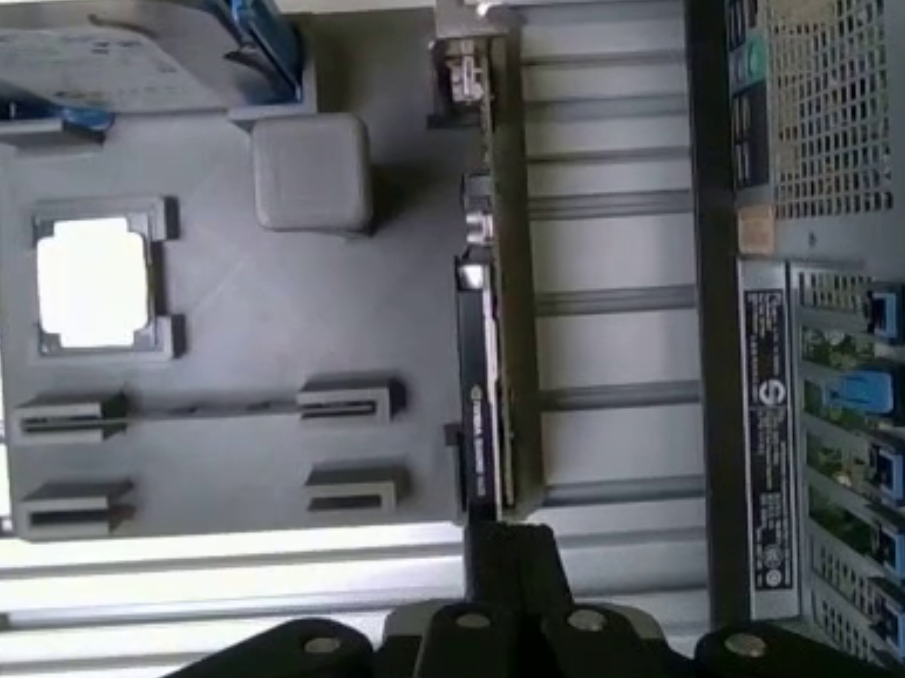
[request] How much is the width of the grey block at 310,163? No need to be exact. Tell me briefly.
[reply] Looks like 29 millimetres.
